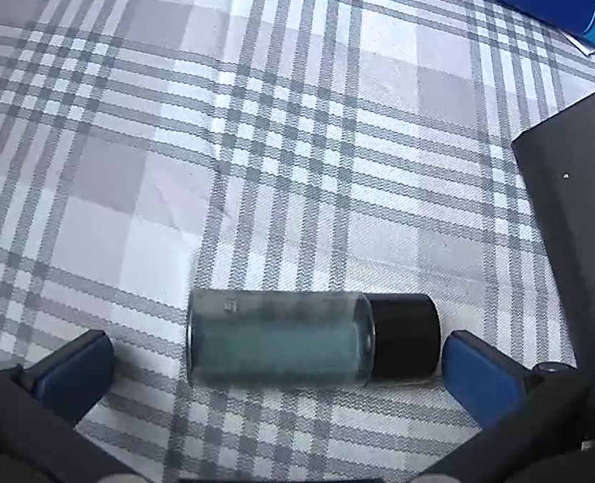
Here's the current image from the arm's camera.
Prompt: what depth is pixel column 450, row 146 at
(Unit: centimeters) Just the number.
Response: 19.0

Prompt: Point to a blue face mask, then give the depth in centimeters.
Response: not found

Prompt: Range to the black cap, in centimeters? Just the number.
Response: 13.5

